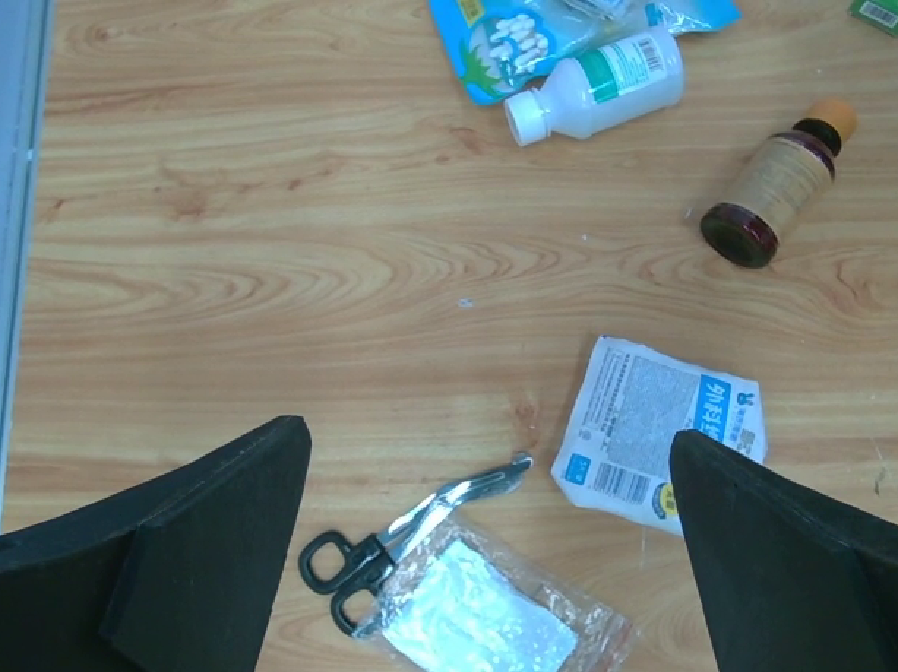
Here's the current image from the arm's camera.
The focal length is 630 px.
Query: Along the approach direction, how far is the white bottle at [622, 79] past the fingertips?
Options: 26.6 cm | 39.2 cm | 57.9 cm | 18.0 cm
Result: 26.6 cm
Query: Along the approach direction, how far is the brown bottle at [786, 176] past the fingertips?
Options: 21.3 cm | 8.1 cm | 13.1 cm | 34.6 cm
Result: 21.3 cm
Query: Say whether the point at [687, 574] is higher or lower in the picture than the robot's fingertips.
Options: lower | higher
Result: lower
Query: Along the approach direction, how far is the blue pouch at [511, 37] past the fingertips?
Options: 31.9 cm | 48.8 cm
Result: 31.9 cm
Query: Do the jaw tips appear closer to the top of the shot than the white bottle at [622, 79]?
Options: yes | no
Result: no
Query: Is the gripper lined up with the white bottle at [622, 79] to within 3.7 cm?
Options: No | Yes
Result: No
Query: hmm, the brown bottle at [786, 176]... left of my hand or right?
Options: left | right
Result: right
